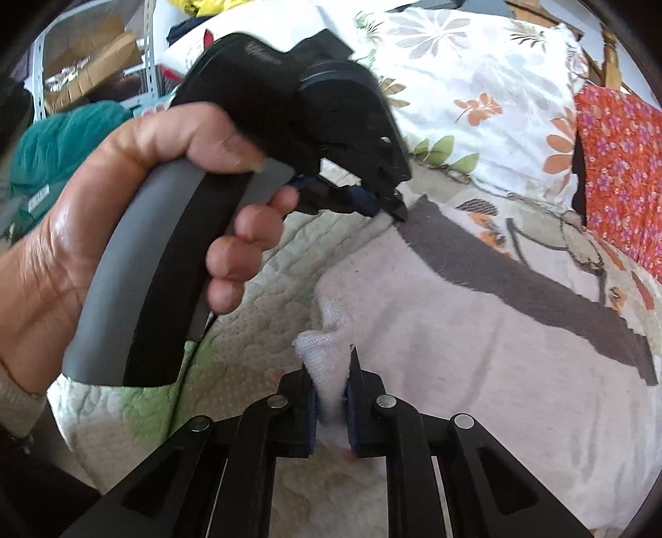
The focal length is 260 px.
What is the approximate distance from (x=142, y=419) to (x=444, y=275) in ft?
0.798

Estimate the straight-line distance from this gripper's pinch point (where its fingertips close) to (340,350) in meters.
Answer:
0.027

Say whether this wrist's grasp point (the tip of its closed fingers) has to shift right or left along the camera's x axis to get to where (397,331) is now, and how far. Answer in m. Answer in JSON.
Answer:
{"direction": "right", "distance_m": 0.043}

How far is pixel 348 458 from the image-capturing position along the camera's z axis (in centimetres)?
11.6

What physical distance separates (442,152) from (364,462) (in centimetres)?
40.5

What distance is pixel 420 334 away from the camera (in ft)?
0.492

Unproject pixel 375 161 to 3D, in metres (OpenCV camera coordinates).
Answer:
(0.027, -0.070, 0.131)

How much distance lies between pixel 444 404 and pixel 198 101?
17.7cm

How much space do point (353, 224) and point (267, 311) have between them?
13.5cm

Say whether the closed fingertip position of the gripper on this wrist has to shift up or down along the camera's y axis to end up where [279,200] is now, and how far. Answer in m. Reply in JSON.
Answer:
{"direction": "up", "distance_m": 0.072}

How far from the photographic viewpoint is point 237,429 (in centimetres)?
6.4

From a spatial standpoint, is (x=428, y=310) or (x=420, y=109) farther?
(x=420, y=109)

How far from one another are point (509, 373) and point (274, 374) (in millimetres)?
149

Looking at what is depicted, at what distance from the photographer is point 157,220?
0.064 m

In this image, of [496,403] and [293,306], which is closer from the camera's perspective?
[496,403]

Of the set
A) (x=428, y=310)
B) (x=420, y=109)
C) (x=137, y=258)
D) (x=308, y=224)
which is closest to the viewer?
(x=137, y=258)

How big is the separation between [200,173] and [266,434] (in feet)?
0.281

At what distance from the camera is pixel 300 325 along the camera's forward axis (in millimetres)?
179

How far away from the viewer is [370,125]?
3.78 inches

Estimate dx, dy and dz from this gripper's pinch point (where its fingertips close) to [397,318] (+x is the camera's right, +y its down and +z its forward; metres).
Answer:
(0.044, -0.015, 0.029)

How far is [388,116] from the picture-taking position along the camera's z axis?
91 mm

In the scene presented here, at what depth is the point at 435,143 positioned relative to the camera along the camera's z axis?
33.1cm

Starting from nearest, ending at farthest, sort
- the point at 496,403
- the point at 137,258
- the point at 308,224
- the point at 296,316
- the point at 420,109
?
the point at 137,258, the point at 496,403, the point at 296,316, the point at 308,224, the point at 420,109

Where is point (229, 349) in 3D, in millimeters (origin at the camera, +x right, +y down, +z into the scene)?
(-65, 43, 160)

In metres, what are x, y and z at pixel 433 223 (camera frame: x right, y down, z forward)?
(0.103, -0.059, 0.226)

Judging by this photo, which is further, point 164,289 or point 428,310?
point 428,310

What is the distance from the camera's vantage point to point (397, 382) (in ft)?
0.440
